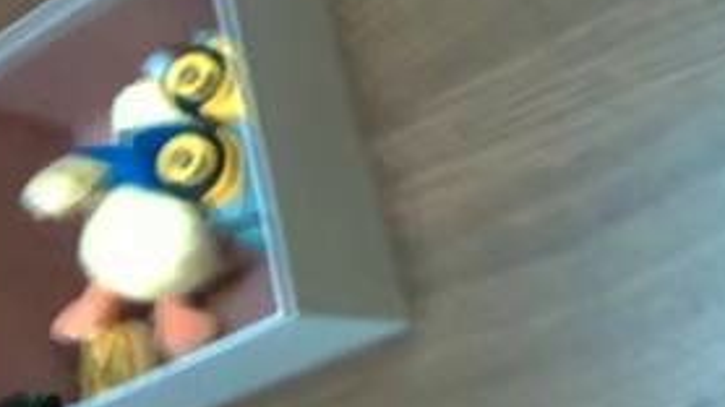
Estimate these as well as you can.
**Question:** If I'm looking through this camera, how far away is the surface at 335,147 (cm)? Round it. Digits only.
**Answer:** 39

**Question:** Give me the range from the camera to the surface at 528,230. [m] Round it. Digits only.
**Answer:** 0.36

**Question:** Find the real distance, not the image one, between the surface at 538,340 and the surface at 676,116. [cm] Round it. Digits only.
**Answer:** 11

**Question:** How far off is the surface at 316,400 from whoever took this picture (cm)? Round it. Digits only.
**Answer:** 41

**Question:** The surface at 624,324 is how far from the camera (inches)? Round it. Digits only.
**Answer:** 13

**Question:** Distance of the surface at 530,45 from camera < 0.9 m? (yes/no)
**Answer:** Yes

